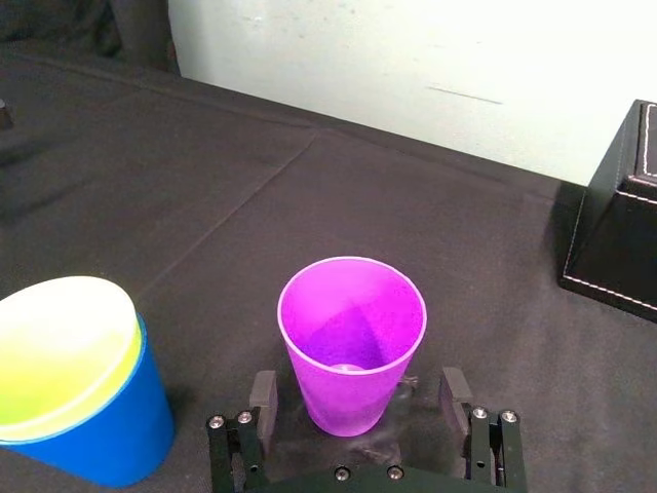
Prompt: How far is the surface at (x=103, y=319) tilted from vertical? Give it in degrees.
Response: 23°

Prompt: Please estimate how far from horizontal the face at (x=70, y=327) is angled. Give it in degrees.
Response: 63°

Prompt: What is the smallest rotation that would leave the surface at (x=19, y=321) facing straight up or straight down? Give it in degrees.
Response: 62°

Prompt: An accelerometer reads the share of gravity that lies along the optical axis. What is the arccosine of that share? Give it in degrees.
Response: 46°

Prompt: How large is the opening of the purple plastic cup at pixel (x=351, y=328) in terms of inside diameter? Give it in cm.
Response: 6.0 centimeters

